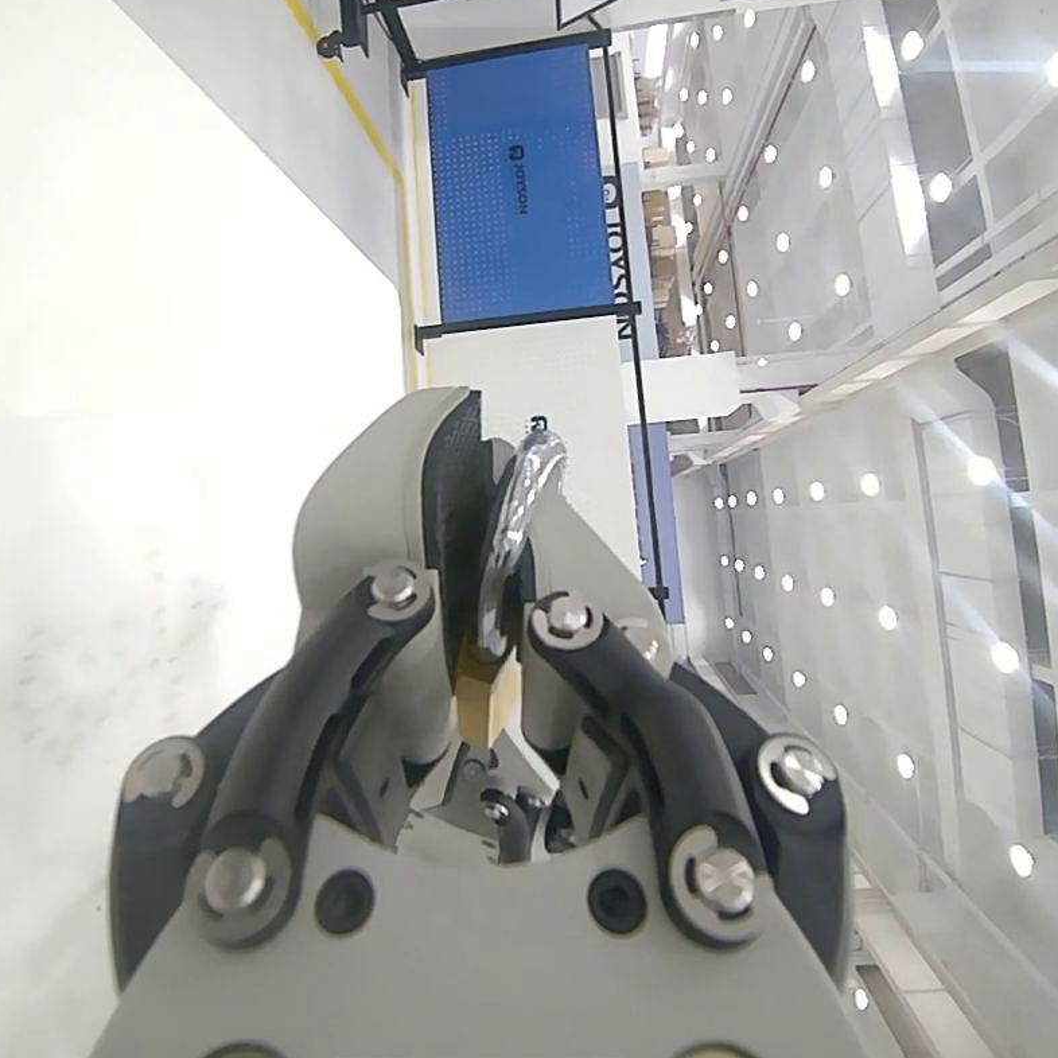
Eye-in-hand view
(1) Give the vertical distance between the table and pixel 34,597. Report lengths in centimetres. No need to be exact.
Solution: about 0 centimetres
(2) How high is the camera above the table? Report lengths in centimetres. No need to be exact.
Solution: about 22 centimetres
